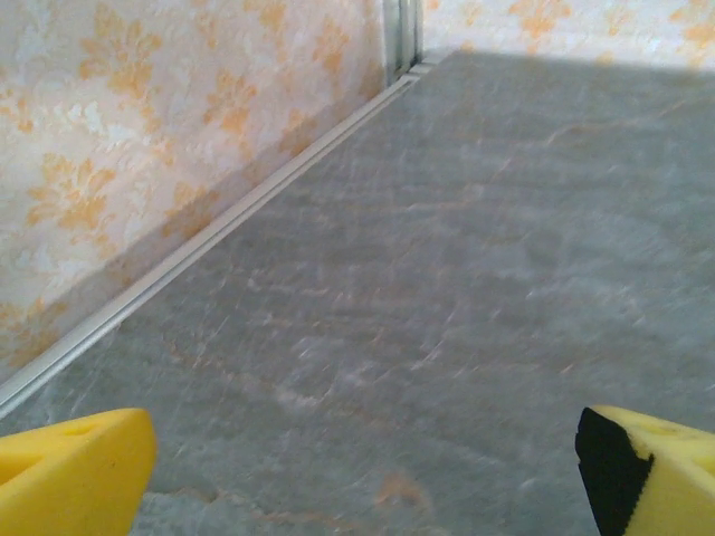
viewer distance to the spot at (76, 471) (mm) = 73
further back: the spot at (178, 74) or the spot at (637, 393) = spot at (178, 74)
real distance the spot at (76, 471) to the spot at (364, 112) (mm) = 402
3D dist the spot at (668, 489) to the spot at (297, 408) (mm) = 145
camera-to-spot at (297, 408) distance (mm) = 189
the spot at (364, 112) camera distance (mm) = 425
the spot at (534, 264) depth (from camera) (mm) = 235
